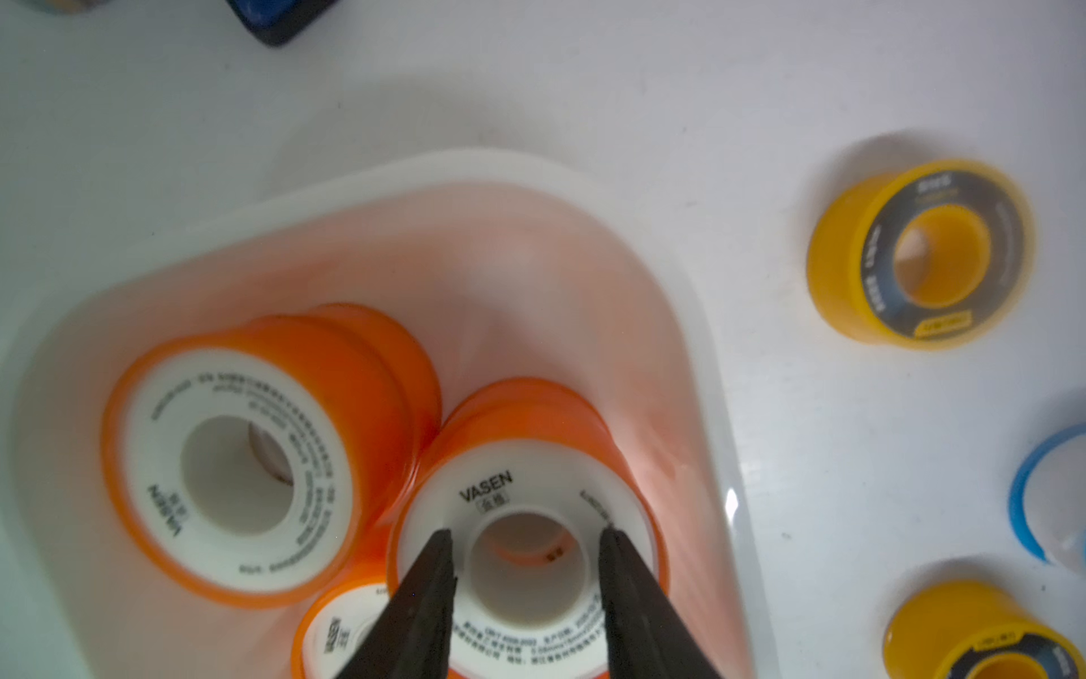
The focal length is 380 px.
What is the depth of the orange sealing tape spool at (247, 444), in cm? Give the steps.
Real size ≈ 6.7 cm
Edge pixels: (139, 358), (359, 533)
Size in the image = sqrt((359 - 139)^2 + (533 - 358)^2) = 281 px
Distance = focal length * real size / size in the image = 380 * 6.7 / 281 = 9.1 cm
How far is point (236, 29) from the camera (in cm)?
13.1
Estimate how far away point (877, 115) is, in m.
0.13
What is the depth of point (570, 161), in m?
0.13
